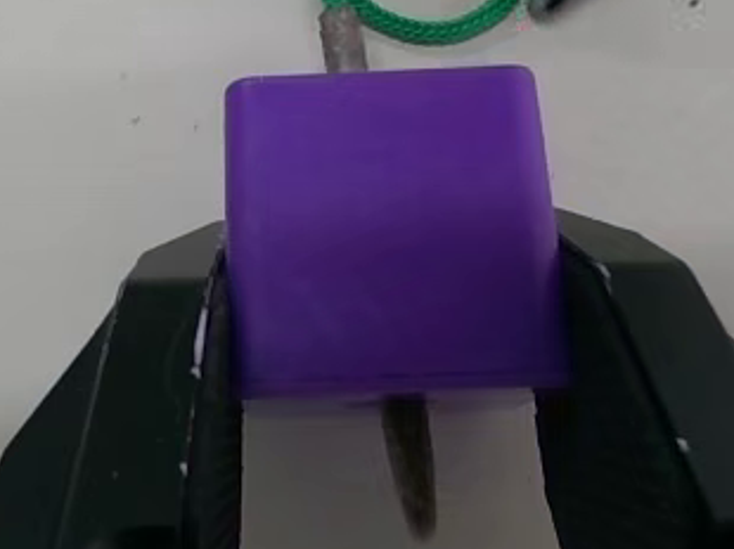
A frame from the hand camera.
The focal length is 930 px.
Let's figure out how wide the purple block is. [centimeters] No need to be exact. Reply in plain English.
I'd put it at 3 centimeters.
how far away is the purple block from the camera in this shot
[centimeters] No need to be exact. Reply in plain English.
The purple block sits about 8 centimeters away.
